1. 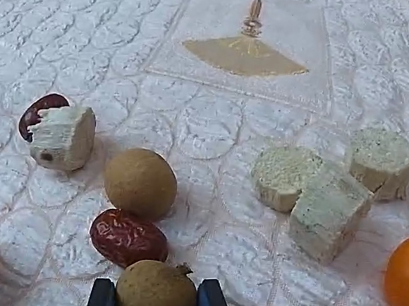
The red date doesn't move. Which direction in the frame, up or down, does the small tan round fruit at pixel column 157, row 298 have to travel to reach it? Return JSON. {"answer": "up"}
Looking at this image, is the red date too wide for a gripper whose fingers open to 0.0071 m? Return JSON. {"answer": true}
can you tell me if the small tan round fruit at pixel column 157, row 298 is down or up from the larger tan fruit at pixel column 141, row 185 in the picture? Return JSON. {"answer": "down"}
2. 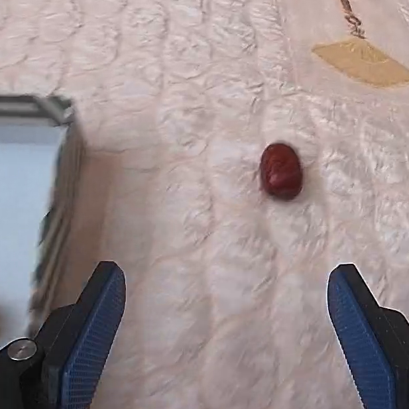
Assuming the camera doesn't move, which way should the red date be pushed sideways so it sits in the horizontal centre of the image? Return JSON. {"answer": "left"}
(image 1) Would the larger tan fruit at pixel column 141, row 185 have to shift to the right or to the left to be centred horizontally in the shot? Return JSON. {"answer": "right"}
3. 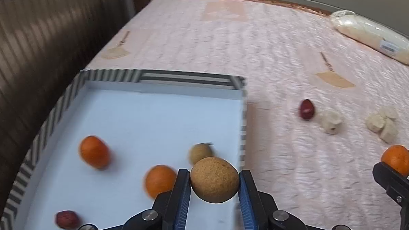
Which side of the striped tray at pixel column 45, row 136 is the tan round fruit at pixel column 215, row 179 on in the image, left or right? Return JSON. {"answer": "right"}
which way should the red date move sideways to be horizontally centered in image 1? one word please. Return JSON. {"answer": "right"}
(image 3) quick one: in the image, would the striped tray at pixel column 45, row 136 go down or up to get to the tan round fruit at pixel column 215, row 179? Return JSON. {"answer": "down"}
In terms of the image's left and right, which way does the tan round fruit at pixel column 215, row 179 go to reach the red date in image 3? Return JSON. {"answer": "left"}
